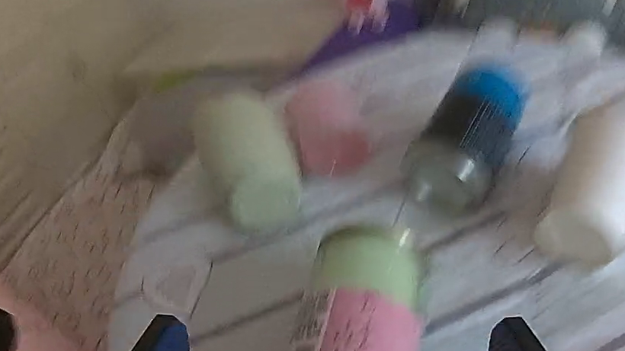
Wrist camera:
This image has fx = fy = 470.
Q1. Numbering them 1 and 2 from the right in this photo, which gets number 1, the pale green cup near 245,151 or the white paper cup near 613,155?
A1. The white paper cup.

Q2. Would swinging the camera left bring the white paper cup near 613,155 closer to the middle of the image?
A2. No.

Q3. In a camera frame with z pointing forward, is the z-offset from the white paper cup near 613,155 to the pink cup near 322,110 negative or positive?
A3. Positive.

